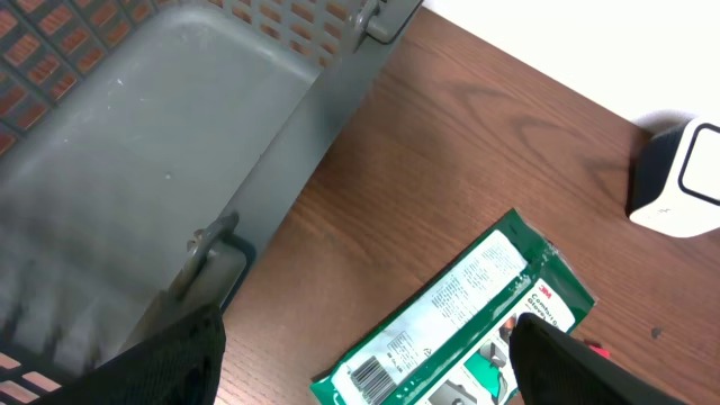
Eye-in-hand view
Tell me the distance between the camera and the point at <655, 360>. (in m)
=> Roughly 0.416m.
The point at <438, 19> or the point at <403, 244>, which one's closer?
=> The closer one is the point at <403, 244>.
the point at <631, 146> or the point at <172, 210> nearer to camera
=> That would be the point at <172, 210>.
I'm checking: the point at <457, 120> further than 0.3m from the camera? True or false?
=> true
